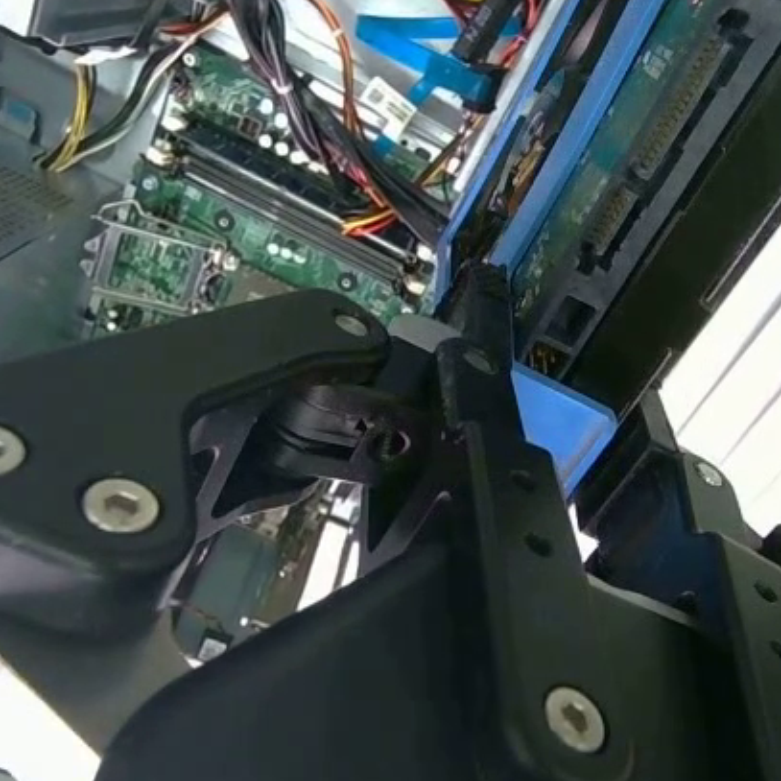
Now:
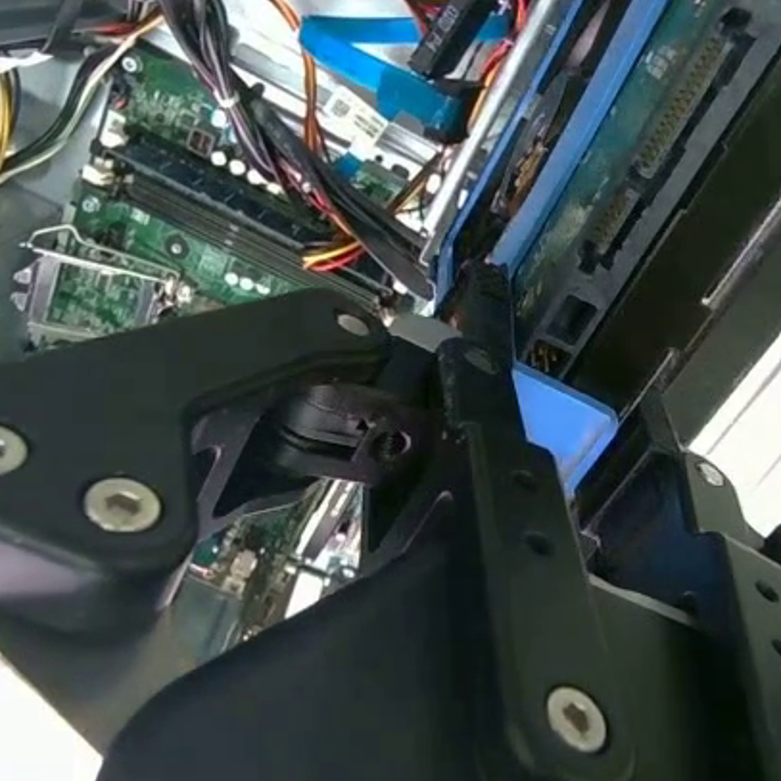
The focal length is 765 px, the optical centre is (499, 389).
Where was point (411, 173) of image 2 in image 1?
[432, 156]
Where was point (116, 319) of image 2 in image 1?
[167, 287]
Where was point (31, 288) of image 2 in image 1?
[98, 256]
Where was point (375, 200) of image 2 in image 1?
[403, 176]
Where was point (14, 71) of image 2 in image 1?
[93, 66]
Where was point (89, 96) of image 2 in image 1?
[152, 88]
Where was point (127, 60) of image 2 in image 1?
[188, 56]
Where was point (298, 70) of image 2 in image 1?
[335, 65]
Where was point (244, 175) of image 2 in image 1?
[287, 156]
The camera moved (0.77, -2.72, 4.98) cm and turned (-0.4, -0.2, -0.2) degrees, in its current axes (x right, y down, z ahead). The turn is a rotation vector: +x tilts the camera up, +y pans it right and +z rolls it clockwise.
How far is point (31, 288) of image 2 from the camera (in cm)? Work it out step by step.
Match in image 1: (98, 256)
Lens distortion: small
Without the rotation = (98, 256) rotated by (0.4, 0.2, 0.2) degrees = (101, 249)
Shift in x = 101 - 31 = 70 px
Pixels from centre = 101 - 499 = -398 px
Depth = (focal length * move right - pixels from centre * move ahead) / shift = (765 * 0.77 - (-398) * 4.98) / 70 = (589.05 - (-1982.04)) / 70 = 2571.09 / 70 = 36.7 cm
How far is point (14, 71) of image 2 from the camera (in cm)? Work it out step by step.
Match in image 1: (93, 66)
Lens distortion: too large to triangulate
Estimated depth ~ 31.4 cm
